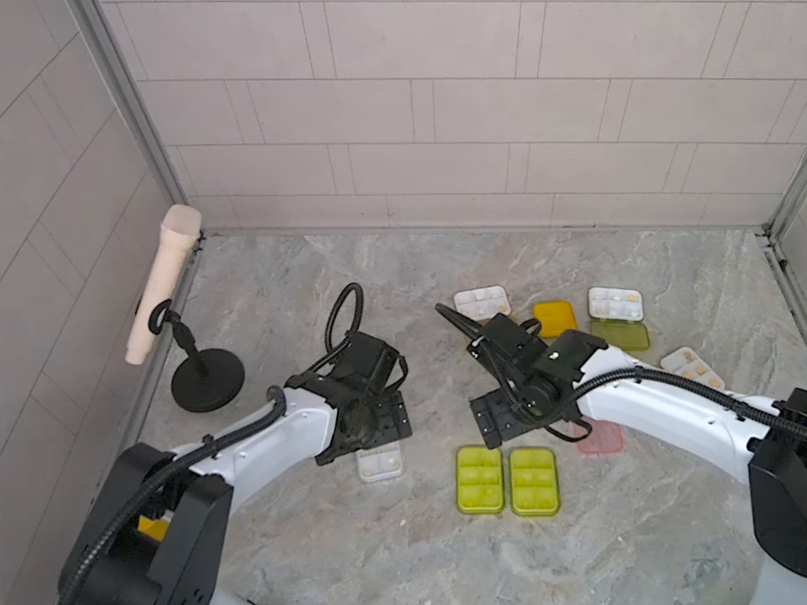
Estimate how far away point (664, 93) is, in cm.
104.4
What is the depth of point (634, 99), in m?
1.05
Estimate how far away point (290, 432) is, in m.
0.57
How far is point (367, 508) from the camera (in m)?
0.87
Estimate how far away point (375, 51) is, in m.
0.98
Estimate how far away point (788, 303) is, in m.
1.14
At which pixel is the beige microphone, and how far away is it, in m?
(181, 224), 0.794 m
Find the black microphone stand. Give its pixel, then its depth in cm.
(210, 375), 101.3 cm
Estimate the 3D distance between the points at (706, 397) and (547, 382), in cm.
15.6
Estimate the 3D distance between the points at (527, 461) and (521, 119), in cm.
57.8
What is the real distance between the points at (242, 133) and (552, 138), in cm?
55.4
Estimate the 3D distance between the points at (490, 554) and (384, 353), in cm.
32.6
